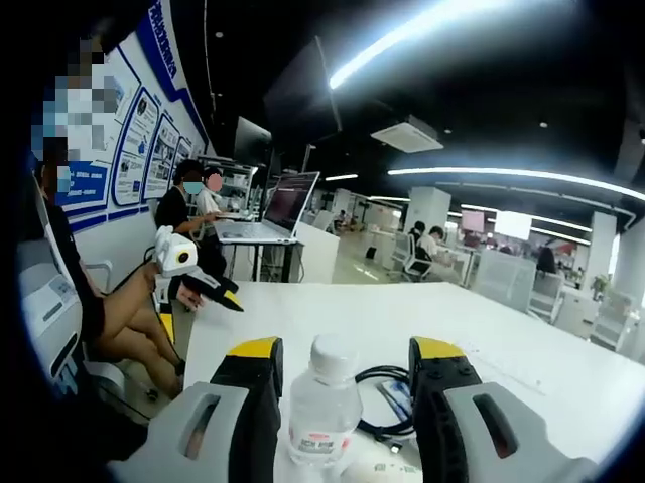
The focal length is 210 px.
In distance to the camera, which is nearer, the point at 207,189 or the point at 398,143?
the point at 207,189

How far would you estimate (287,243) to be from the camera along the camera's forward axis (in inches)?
26.21

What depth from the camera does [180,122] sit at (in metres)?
2.09

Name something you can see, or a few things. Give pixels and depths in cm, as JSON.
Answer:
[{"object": "laptop", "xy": [272, 206], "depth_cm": 88.7}, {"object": "bottle", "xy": [323, 409], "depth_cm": 10.9}]

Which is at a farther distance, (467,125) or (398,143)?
(398,143)

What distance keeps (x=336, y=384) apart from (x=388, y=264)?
402.4 centimetres

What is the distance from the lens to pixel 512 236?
2463 mm

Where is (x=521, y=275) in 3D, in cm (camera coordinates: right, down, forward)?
(117.6, 20.5, 105.4)

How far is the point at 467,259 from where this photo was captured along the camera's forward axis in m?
3.21

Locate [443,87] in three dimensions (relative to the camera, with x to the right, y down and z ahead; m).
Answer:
(1.166, -1.851, 1.806)

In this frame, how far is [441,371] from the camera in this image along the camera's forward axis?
70mm

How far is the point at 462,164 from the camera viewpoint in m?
3.74

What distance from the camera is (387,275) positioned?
3.82 metres

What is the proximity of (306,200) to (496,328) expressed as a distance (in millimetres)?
772

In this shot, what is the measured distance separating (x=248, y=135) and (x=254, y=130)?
0.250 feet

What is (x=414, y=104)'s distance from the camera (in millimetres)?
2375

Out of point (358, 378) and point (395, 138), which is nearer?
point (358, 378)

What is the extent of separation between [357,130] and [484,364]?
4.07 metres
